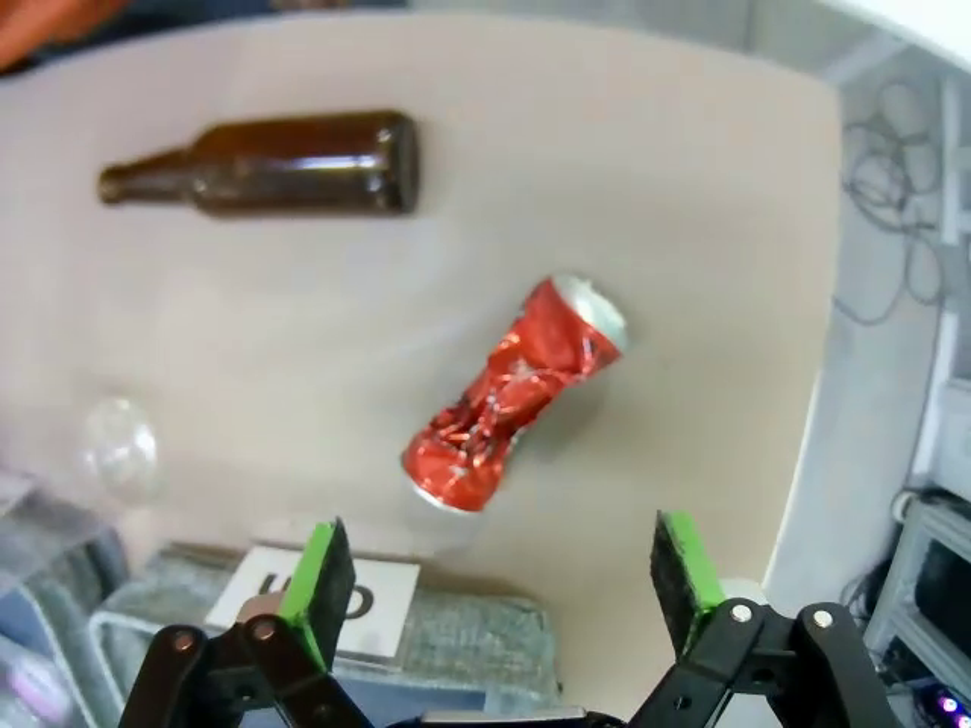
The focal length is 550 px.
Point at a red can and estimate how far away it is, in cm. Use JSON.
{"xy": [512, 398], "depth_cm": 25.3}
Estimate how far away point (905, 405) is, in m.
1.080
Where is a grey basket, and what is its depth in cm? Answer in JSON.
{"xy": [455, 646], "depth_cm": 26.2}
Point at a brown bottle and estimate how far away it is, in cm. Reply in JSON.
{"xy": [266, 164], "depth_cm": 24.3}
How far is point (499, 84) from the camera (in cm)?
27.2
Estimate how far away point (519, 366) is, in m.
0.252
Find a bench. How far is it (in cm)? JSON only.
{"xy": [228, 334], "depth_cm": 30.5}
